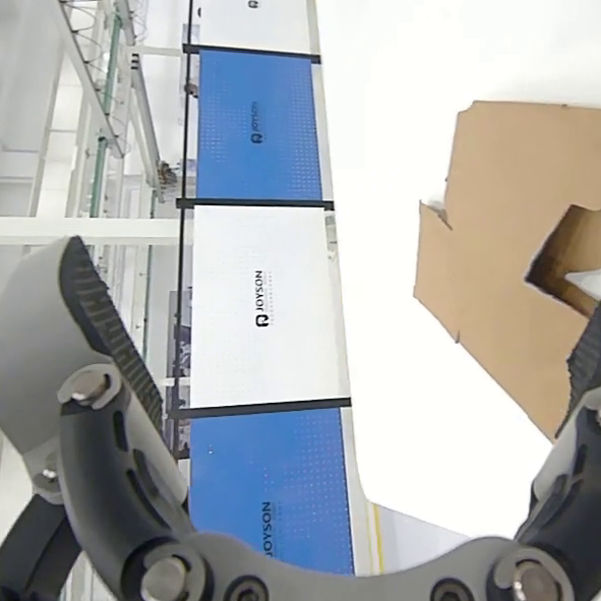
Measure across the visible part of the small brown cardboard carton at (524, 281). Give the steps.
Real size: about 15.2 cm
Endpoints: (516, 402), (538, 104)
Apparent size = sqrt((538 - 516)^2 + (402 - 104)^2) = 299 px
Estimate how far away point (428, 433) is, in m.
0.394
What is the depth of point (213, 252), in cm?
323.5
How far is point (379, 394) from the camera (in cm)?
51.8
